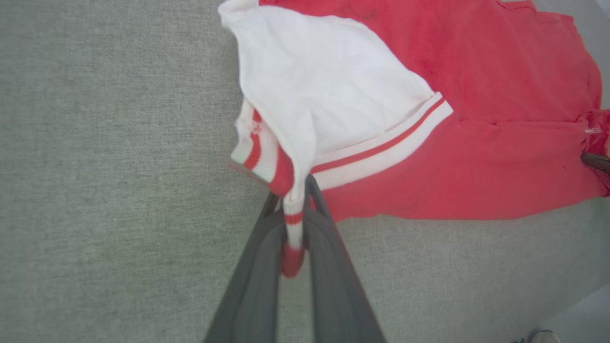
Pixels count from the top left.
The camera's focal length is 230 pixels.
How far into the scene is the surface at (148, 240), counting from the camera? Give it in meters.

0.12 m, roughly.

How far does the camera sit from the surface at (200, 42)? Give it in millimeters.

Roughly 150 mm.

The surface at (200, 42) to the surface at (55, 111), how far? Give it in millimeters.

Somewhere around 90 mm.

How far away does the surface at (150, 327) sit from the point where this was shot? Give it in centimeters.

Around 12 cm.

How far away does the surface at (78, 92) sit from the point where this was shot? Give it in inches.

Depth: 5 in.

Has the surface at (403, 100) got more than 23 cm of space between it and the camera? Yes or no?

no

